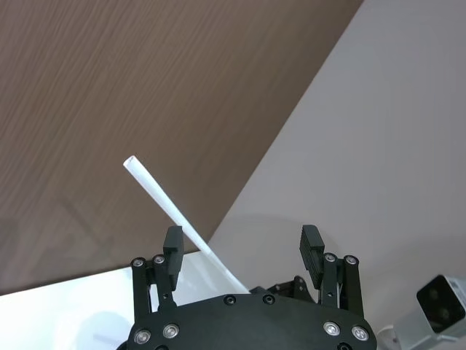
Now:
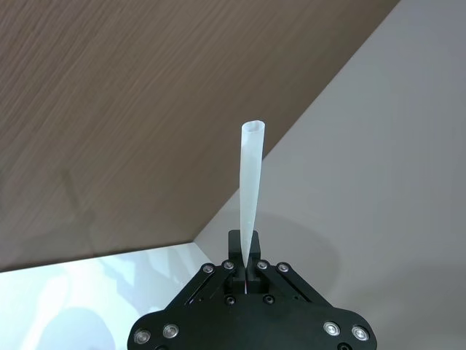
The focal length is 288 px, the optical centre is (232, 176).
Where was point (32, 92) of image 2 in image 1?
[50, 139]
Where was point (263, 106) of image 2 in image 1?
[247, 117]
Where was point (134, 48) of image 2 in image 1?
[123, 92]
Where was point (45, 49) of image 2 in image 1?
[56, 106]
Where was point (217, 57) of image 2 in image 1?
[195, 85]
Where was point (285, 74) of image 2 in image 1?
[261, 87]
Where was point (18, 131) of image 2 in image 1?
[42, 169]
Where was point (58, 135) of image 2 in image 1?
[73, 168]
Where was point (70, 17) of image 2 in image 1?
[72, 79]
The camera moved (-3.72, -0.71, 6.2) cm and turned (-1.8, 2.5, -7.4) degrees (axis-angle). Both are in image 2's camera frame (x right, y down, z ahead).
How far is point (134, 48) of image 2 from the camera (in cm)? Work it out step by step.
Match in image 1: (123, 92)
Lens distortion: small
Corrected for the turn = (123, 92) rotated by (1.8, -2.5, 7.4) degrees = (120, 66)
Disparity in y = 66 − 48 = 18 px
Pixels from centre = 66 − 176 = -110 px
Depth = (focal length × move down − pixels from centre × move ahead) ÷ disparity = (288 × (-0.71) − (-110) × 6.2) ÷ 18 = (-204.48 − (-682)) ÷ 18 = 477.52 ÷ 18 = 26.5 cm
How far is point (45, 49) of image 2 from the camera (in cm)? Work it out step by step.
Match in image 1: (56, 106)
Lens distortion: small
Corrected for the turn = (56, 106) rotated by (1.8, -2.5, 7.4) degrees = (48, 70)
Disparity in y = 70 − 49 = 21 px
Pixels from centre = 70 − 176 = -106 px
Depth = (focal length × move down − pixels from centre × move ahead) ÷ disparity = (288 × (-0.71) − (-106) × 6.2) ÷ 21 = (-204.48 − (-657.2)) ÷ 21 = 452.72 ÷ 21 = 21.6 cm
